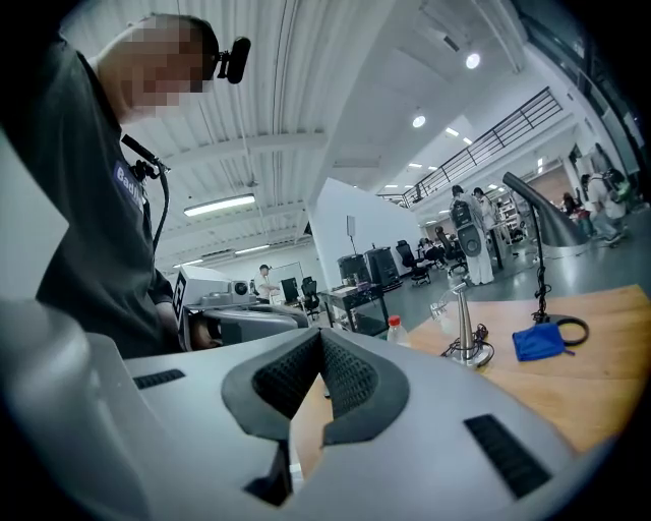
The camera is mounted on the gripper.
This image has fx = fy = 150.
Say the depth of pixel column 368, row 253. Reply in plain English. Along the camera's viewing axis, pixel column 368, row 253 is 3.59 metres out.
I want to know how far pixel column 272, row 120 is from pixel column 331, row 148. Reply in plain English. Going straight from pixel column 272, row 120 to pixel column 331, row 148 covers 0.81 metres.
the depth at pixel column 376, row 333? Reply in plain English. Looking through the camera, pixel column 376, row 333 is about 1.63 metres away.
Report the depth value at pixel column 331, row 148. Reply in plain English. From the viewpoint of this photo, pixel column 331, row 148 is 1.77 metres away.
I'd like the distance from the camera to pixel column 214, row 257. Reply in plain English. From the lens, pixel column 214, row 257 is about 4.09 metres away.
